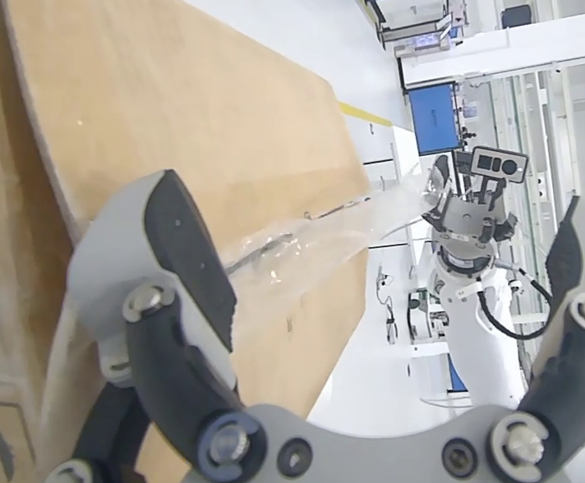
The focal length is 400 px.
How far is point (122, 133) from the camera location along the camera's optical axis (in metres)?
0.137

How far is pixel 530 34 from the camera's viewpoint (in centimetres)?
434.2

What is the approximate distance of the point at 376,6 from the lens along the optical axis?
4244mm

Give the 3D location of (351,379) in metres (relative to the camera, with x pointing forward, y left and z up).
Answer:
(2.944, -0.423, -0.985)

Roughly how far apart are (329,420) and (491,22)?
5.702m

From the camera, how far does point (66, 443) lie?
0.112m

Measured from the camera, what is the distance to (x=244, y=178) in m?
0.194

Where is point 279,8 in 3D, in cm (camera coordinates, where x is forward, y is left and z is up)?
(218.4, 9.9, 135.6)

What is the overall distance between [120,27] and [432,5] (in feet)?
17.294

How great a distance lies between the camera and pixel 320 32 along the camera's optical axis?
111.37 inches

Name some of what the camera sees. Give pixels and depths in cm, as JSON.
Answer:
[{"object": "box", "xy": [173, 110], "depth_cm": 16.1}]

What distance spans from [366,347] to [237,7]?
2.618 m

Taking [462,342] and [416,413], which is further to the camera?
[416,413]

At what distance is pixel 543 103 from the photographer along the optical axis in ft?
18.264

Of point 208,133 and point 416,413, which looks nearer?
point 208,133

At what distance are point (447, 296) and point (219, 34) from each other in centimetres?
38.8

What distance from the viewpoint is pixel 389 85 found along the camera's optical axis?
16.818ft

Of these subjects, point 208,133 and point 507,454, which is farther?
point 208,133
